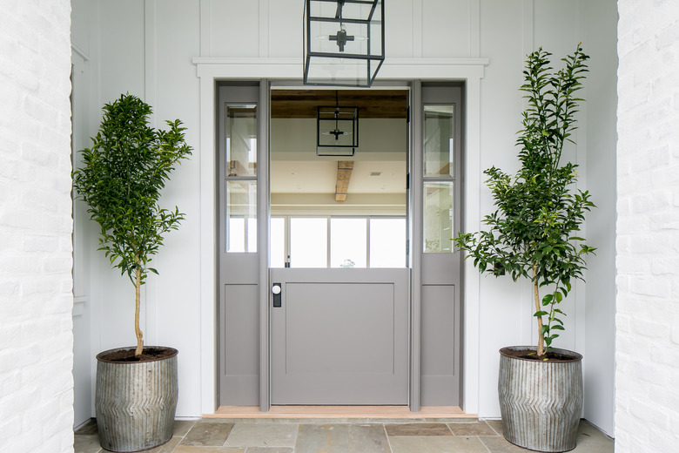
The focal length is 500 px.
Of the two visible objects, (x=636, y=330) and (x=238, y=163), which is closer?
(x=636, y=330)

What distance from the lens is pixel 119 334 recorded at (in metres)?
3.05

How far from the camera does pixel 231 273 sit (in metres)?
3.20

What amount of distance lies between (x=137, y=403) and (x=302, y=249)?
754 centimetres

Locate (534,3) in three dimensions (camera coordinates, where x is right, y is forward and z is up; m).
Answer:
(1.20, 3.09, 1.37)

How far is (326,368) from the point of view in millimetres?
3242

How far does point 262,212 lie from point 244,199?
179mm

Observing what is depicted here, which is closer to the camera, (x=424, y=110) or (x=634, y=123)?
(x=634, y=123)

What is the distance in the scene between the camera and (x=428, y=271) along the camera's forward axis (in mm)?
3191

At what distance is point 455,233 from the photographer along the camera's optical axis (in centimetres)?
319

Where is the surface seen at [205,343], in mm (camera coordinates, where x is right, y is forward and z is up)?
(-818, 3055, -712)

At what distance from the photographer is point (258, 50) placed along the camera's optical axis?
10.1ft

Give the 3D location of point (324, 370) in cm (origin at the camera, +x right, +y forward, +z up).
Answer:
(-10, 324, -93)

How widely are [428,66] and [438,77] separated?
91 millimetres

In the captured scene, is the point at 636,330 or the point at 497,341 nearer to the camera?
the point at 636,330

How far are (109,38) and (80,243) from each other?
4.10 feet

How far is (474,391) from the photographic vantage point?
10.0ft

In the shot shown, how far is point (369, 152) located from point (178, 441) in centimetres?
403

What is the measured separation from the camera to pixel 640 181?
1.51m

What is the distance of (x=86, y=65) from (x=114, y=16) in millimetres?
355

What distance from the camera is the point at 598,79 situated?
290 centimetres
